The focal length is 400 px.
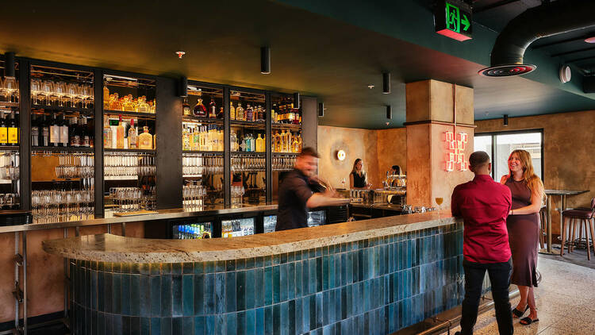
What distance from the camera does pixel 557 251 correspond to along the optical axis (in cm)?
775

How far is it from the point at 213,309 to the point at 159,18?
241 cm

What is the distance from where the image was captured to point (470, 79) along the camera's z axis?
586cm

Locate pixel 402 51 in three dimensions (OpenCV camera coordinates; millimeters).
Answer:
(1140, -1252, 4355)

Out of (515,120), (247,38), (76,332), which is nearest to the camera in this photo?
(76,332)

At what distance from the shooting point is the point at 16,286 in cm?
411

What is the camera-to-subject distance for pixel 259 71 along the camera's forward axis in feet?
17.3

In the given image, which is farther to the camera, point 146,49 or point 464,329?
point 146,49

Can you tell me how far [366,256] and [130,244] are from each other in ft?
5.73

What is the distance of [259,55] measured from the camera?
4555 mm

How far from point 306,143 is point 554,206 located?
274 inches

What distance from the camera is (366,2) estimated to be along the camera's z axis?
3611 millimetres

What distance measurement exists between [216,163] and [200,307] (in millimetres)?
3826

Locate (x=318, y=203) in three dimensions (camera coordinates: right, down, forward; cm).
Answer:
(17, 29, 325)

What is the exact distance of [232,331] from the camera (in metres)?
2.45

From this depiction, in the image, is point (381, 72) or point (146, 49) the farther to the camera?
point (381, 72)

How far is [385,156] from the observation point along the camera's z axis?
47.2 ft

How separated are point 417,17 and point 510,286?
3.33 meters

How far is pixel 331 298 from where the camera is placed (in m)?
2.90

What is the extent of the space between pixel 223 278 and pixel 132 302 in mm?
542

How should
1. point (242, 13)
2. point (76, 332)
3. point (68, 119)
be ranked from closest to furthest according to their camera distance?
point (76, 332), point (242, 13), point (68, 119)

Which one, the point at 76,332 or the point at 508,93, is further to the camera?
the point at 508,93

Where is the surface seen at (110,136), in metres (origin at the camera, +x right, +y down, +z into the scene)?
(-2.38, -0.39, 5.12)
